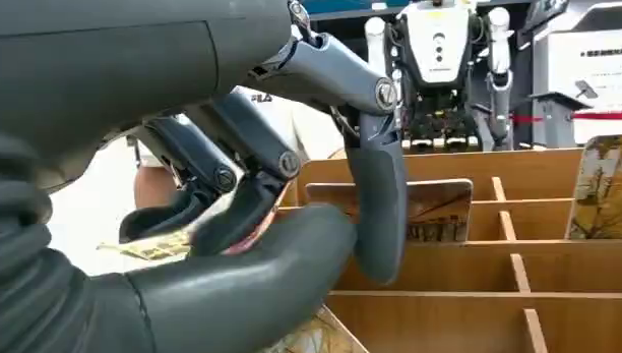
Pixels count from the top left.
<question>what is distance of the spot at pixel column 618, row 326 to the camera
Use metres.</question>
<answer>0.11 m</answer>
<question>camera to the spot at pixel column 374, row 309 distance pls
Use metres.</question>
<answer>0.13 m</answer>
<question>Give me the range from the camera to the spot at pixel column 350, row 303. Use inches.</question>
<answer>5 in</answer>
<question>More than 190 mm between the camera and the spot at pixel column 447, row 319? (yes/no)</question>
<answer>no</answer>
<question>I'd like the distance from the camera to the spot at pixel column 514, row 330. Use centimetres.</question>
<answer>12 cm</answer>
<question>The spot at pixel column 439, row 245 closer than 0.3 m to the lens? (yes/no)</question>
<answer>yes</answer>
